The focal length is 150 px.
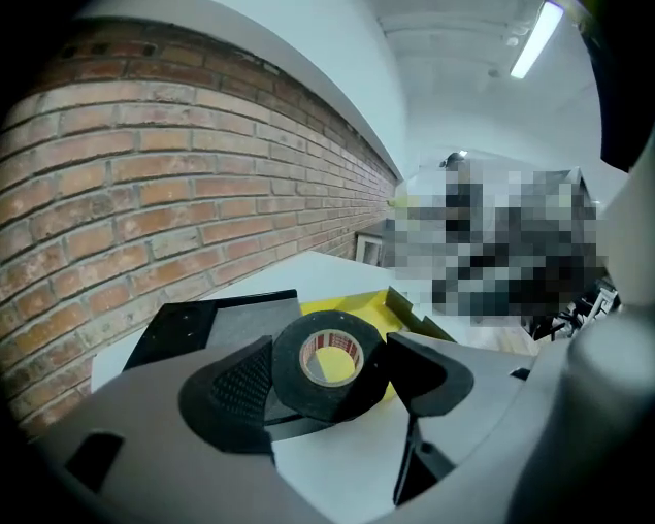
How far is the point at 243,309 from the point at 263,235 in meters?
0.310

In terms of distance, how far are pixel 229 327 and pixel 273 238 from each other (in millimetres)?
380

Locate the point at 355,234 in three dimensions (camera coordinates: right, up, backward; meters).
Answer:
(0.218, 0.214, -1.196)

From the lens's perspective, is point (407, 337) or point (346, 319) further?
point (346, 319)

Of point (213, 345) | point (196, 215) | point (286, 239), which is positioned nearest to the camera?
point (213, 345)

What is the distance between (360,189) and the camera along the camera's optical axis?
1108mm

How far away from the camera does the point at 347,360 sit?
0.751 ft

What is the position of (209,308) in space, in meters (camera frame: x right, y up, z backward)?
(-0.189, -0.076, -0.212)

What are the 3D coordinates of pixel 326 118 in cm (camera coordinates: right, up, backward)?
(-0.6, 68.1, -58.0)

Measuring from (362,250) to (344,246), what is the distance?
0.227 metres

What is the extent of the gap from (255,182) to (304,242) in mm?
336

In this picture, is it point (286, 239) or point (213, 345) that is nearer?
point (213, 345)

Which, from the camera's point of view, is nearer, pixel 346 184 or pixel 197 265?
pixel 197 265

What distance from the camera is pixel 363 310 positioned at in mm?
337

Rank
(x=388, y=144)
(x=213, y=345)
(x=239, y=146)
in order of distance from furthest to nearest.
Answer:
(x=388, y=144) → (x=239, y=146) → (x=213, y=345)

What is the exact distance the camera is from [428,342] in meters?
0.068

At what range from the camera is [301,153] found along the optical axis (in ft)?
1.744

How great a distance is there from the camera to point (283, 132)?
431 millimetres

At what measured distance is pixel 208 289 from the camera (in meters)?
0.362

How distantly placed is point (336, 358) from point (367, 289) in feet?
0.773

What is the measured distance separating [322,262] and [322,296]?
21.6cm

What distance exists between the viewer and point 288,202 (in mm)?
546

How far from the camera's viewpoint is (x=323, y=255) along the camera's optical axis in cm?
66.5
